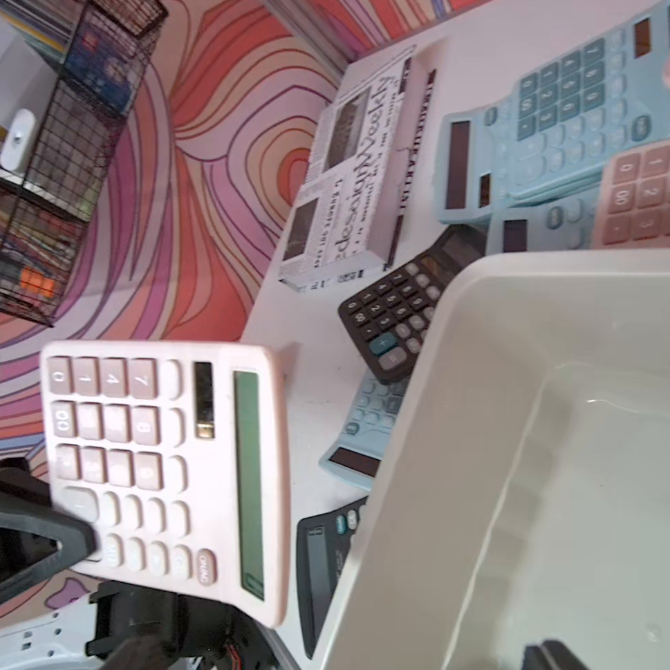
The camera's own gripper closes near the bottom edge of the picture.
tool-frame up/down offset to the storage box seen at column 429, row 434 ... down: 4.1 cm
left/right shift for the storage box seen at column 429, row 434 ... right: 4.1 cm
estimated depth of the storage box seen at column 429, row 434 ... 25.8 cm
